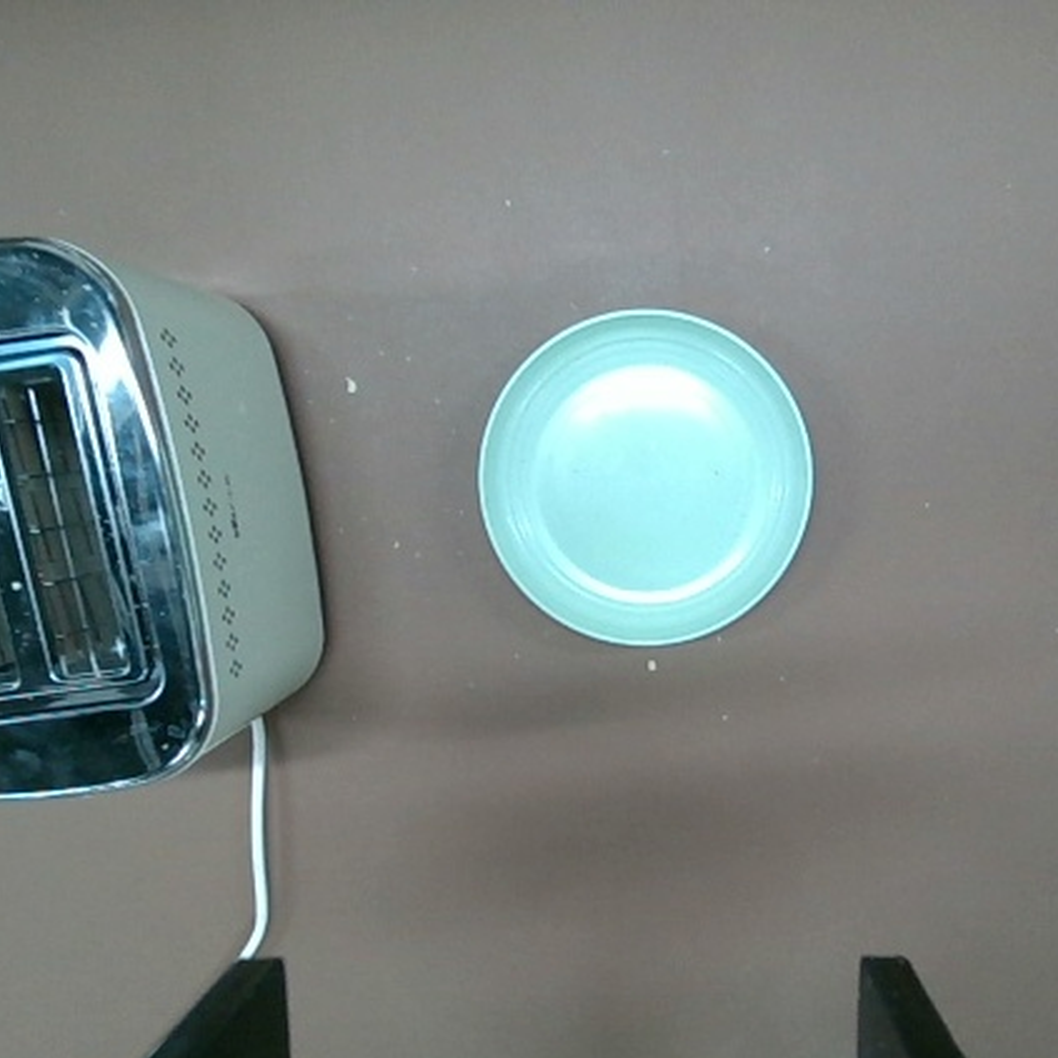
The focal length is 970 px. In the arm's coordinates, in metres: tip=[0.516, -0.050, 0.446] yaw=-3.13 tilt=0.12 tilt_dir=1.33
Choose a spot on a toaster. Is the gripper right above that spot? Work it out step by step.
Toaster: pixel (71, 506)
Spot straight below the gripper: (642, 567)
Gap right in the picture ≈ -0.254 m
Gap up in the picture ≈ 0.058 m
Picture right, in the arm's axes = (cos(yaw), sin(yaw)) = (cos(-3.13), sin(-3.13)) = (-1.000, -0.012)
Picture up, in the arm's axes = (-sin(yaw), cos(yaw)) = (0.012, -1.000)
Move = gap right * picture right + gap up * picture up = -0.254 * (-1.000, -0.012) + 0.058 * (0.012, -1.000) = (0.255, -0.055) m
New position = tip + move = (0.516, -0.050) + (0.255, -0.055) = (0.771, -0.105) m
Distance to move = sqrt(0.255^2 + (-0.055)^2) = 0.261 m
Lined up (within 0.02 m)? 0.261 >= 0.02, so no
